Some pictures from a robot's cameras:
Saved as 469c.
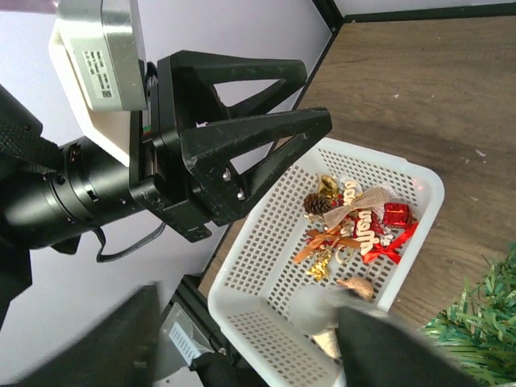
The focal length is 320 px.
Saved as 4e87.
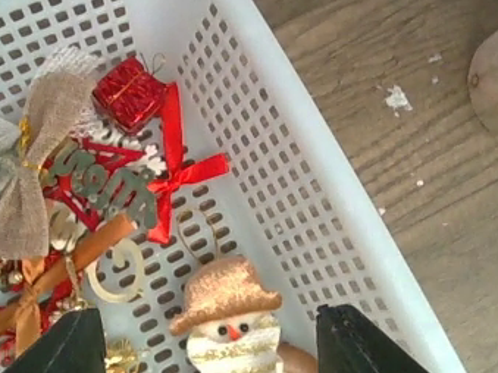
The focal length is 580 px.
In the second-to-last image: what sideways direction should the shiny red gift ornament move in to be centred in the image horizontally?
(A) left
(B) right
(A) left

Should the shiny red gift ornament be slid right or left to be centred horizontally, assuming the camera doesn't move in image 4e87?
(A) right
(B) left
(A) right

